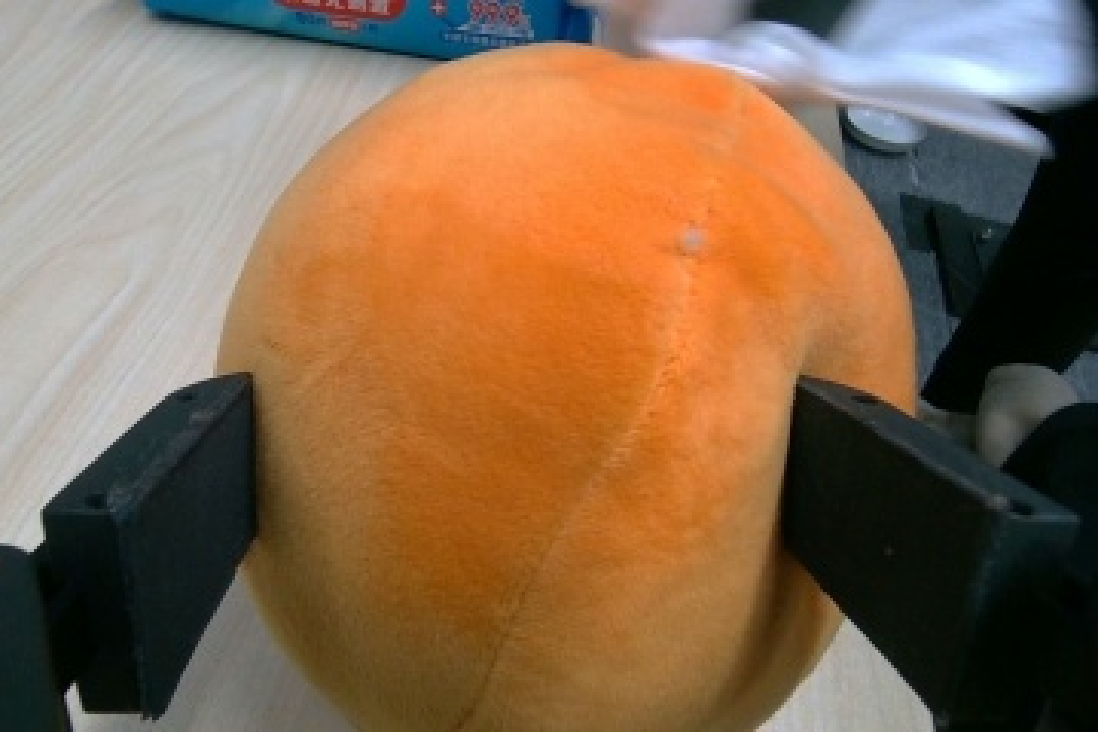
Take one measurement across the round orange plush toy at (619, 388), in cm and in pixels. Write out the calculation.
Real span ≈ 9.8 cm
Edges: (257, 388), (913, 388)
Span in pixels = 913 - 257 = 656 px
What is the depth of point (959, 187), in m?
1.352
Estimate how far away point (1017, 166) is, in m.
1.410
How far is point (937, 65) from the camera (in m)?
0.116
